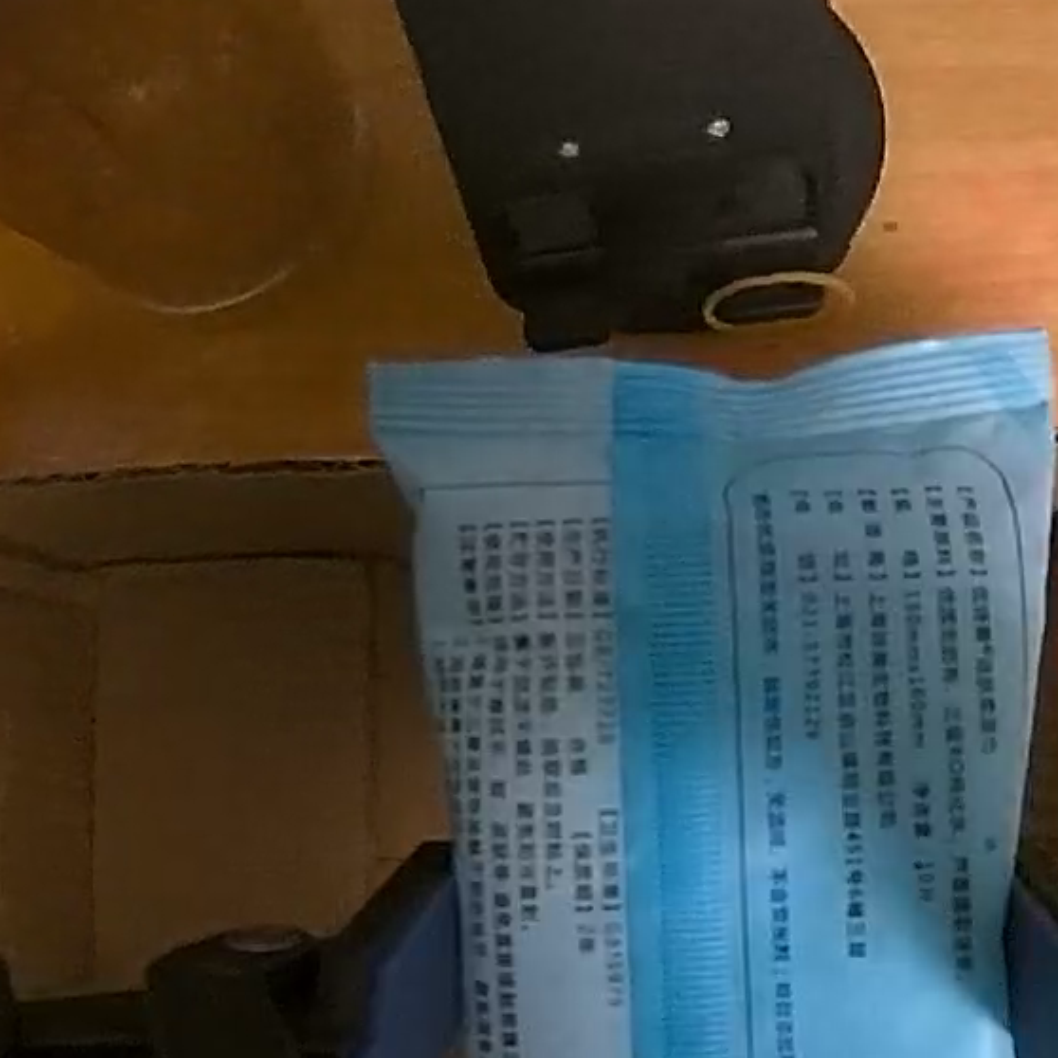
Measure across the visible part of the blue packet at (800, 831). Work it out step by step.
Real span: about 5.2 cm
Edge pixels: (455, 847), (1018, 822)
Span in pixels = sqrt((1018 - 455)^2 + (847 - 822)^2) = 564 px
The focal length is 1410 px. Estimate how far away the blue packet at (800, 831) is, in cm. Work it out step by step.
Depth = focal length * real span / span in pixels = 1410 * 5.2 / 564 = 13.0 cm
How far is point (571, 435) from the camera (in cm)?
13.6
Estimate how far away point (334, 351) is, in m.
0.30
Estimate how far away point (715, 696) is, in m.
0.13
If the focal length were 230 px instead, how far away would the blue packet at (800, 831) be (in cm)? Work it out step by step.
Depth = focal length * real span / span in pixels = 230 * 5.2 / 564 = 2.1 cm
